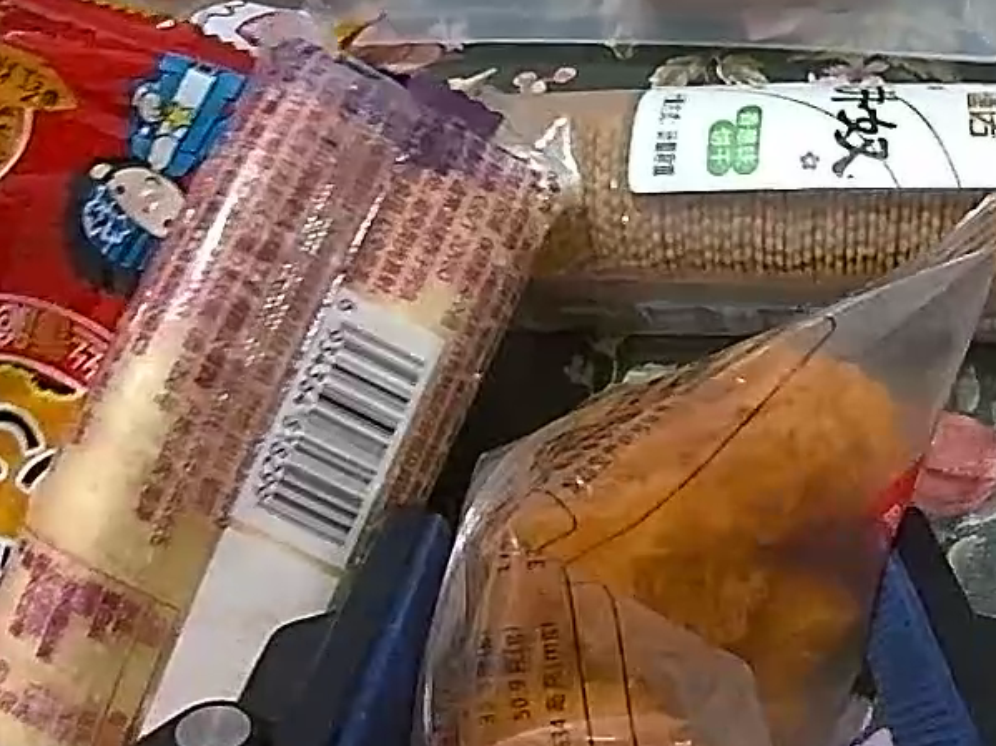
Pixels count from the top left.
Q1. If I stand where the camera is, which way do I move my hand to go from the white label located at (x=820, y=135) to the barcode label located at (x=366, y=366), right or left? Return JSON.
A1. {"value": "left"}

Q2. Sorting the white label located at (x=820, y=135) and the barcode label located at (x=366, y=366) by pixel x in ascending order, which comes first, the barcode label located at (x=366, y=366) or the white label located at (x=820, y=135)? Return JSON.
A2. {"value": "the barcode label"}

Q3. If you rotated this photo by 180 degrees, would the white label located at (x=820, y=135) be the higher of the two, compared with the barcode label located at (x=366, y=366)? Return JSON.
A3. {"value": "no"}

